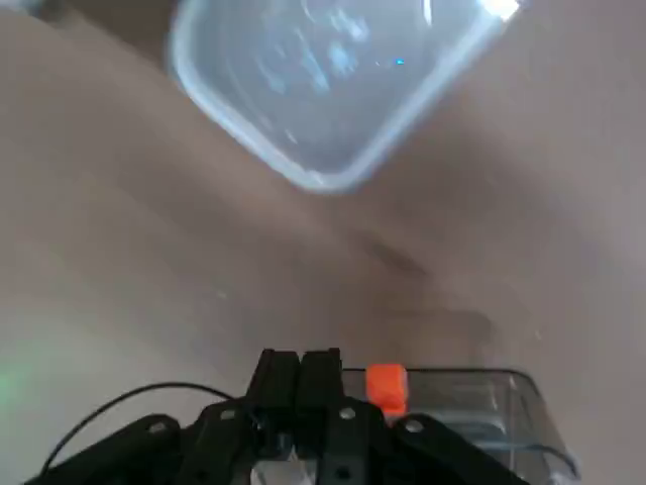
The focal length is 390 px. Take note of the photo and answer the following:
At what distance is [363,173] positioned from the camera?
0.195 metres

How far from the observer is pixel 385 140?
0.186 m

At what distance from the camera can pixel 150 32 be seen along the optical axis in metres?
0.186

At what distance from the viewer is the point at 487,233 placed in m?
0.199

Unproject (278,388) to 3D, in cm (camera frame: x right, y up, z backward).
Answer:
(-1.5, -4.3, -11.8)

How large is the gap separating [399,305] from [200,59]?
0.167 meters

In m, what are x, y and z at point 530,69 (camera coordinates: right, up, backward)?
(0.086, 0.075, -0.163)

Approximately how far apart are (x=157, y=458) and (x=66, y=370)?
28.8 centimetres

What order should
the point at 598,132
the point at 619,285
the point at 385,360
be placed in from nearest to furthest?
1. the point at 598,132
2. the point at 619,285
3. the point at 385,360

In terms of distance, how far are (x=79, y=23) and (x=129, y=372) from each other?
23.9 centimetres

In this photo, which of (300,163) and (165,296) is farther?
(165,296)

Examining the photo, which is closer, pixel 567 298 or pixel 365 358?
pixel 567 298

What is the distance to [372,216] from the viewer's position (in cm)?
20.7

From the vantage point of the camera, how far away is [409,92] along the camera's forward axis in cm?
17.6

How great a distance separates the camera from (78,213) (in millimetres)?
243

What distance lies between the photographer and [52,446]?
0.375 metres

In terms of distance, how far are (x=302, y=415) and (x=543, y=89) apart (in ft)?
0.533

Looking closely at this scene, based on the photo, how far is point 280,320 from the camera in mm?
251

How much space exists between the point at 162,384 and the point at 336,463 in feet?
0.863

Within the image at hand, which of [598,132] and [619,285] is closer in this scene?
[598,132]

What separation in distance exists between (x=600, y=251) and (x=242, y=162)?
0.613 feet

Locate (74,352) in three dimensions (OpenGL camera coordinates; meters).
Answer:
(-0.199, -0.083, -0.305)

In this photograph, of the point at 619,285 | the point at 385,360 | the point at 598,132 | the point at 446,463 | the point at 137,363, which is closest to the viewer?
the point at 446,463
